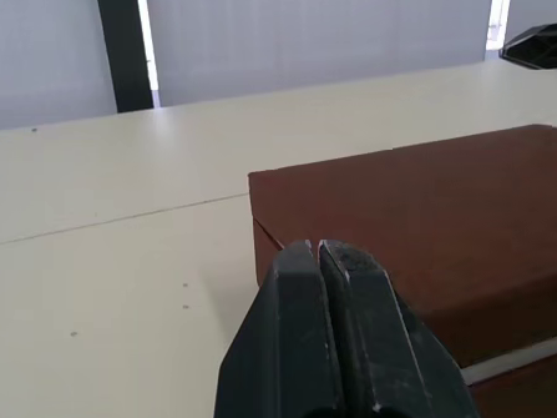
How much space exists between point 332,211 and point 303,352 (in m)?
0.15

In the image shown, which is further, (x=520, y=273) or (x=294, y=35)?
(x=294, y=35)

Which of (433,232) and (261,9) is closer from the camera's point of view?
(433,232)

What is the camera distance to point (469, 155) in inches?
10.47

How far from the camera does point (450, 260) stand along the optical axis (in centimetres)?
16.8

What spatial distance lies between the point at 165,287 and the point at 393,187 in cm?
17.4

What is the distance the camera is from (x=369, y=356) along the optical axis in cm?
6.2

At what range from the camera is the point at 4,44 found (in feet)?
2.30

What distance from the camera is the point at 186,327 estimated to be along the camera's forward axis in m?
0.29

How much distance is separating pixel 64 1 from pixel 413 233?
0.71m

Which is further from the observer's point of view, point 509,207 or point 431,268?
point 509,207

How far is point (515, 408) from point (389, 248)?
7.2cm

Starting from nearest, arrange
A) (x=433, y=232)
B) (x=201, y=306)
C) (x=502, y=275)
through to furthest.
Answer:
(x=502, y=275), (x=433, y=232), (x=201, y=306)

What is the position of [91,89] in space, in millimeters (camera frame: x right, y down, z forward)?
(-294, -188, 769)

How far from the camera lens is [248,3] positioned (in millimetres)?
781

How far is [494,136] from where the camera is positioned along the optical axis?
29.7 centimetres

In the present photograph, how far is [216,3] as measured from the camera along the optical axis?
2.512 feet

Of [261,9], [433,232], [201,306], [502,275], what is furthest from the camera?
[261,9]

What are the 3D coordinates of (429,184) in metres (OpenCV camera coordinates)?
(0.071, -0.012, 0.231)

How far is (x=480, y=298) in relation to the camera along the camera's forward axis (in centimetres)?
14.9

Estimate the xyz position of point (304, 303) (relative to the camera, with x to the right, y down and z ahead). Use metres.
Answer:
(0.004, 0.014, 0.071)

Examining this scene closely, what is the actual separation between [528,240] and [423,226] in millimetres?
37

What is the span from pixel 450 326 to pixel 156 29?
0.72 metres
